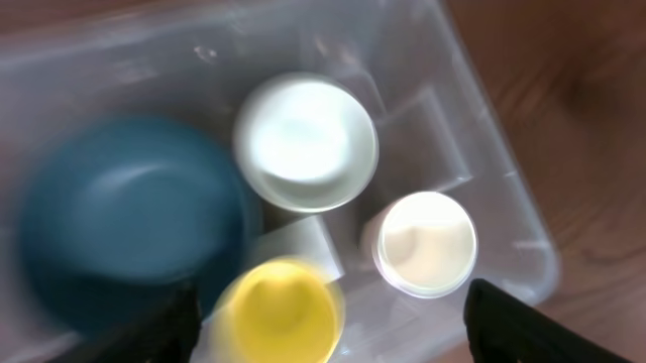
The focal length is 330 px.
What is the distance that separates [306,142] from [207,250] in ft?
0.473

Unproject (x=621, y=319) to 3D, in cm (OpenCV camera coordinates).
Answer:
(35.7, 16.5, 39.1)

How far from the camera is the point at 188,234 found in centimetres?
29.9

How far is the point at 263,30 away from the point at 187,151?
0.119 metres

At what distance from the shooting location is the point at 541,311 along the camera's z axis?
0.377 metres

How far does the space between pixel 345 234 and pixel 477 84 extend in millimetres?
261

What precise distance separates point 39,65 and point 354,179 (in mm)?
251

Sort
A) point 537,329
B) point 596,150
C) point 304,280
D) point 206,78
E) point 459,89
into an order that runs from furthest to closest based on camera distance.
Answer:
1. point 596,150
2. point 206,78
3. point 459,89
4. point 304,280
5. point 537,329

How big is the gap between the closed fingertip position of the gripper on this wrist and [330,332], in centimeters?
14.1

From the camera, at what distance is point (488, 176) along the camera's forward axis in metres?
0.268

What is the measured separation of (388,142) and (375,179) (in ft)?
0.157

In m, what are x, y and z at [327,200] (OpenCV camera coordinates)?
(0.002, 0.017, 0.309)

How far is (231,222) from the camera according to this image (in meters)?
0.298

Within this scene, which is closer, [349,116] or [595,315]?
[349,116]

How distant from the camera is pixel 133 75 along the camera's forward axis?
0.254 metres

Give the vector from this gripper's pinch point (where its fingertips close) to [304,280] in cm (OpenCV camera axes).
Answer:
(-1.3, 3.4, 13.0)

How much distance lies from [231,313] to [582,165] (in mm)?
462

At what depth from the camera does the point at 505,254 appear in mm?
284

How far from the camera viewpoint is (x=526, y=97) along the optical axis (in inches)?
16.86

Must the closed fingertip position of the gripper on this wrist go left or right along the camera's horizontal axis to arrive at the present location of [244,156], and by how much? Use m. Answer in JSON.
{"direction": "left", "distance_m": 0.068}

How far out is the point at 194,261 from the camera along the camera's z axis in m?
0.296

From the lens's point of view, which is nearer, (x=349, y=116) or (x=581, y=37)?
(x=349, y=116)

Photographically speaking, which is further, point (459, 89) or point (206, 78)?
point (206, 78)

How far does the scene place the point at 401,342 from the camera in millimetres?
345

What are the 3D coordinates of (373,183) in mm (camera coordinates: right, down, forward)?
(55, 1, 371)

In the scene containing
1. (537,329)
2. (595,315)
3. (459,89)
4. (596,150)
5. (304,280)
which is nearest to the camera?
(537,329)

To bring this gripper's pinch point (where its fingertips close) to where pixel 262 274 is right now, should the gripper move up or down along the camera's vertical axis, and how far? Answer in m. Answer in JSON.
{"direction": "down", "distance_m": 0.028}
